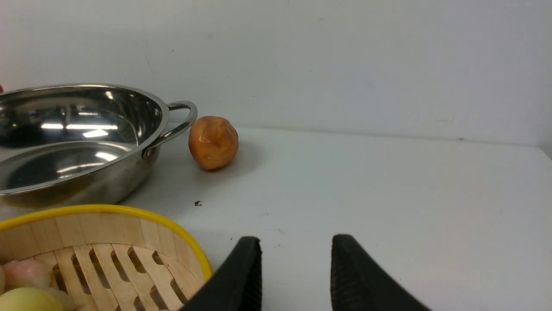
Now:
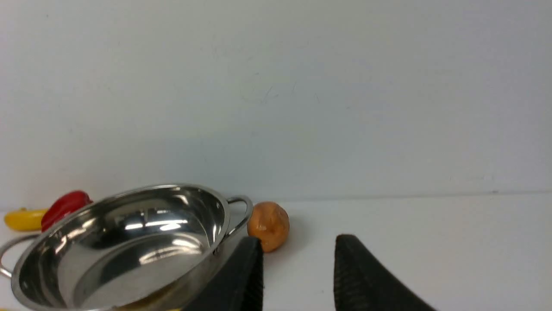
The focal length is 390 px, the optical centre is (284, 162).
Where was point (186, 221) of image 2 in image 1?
[116, 127]
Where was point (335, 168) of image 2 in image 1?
[297, 93]
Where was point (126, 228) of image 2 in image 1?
[42, 126]
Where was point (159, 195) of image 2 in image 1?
[86, 93]
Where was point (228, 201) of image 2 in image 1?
[169, 107]
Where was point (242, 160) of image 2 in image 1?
[192, 71]
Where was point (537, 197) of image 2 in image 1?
[505, 148]
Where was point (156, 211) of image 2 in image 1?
[80, 112]
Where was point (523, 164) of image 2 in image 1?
[497, 110]
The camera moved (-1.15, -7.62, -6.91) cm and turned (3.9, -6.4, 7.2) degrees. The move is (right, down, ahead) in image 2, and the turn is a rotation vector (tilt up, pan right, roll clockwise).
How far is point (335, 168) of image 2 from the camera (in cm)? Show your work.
Same point in image 1: (297, 93)
Lens distortion: small
Corrected for the turn = (297, 93) rotated by (-3.9, 6.4, -7.2) degrees = (333, 116)
Parallax in y = 116 - 168 = -52 px
Pixels from centre = 116 - 162 = -46 px
Depth = (focal length × move down - pixels from centre × move ahead) / parallax = (390 × (-7.62) - (-46) × (-6.91)) / (-52) = (-2971.8 - 317.86) / (-52) = -3289.66 / (-52) = 63.3 cm
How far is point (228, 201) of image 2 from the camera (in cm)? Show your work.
Same point in image 1: (169, 107)
Lens distortion: small
Corrected for the turn = (169, 107) rotated by (-3.9, 6.4, -7.2) degrees = (211, 147)
Parallax in y = 147 - 201 = -54 px
Pixels from centre = 147 - 162 = -15 px
Depth = (focal length × move down - pixels from centre × move ahead) / parallax = (390 × (-7.62) - (-15) × (-6.91)) / (-54) = (-2971.8 - 103.65) / (-54) = -3075.45 / (-54) = 57.0 cm
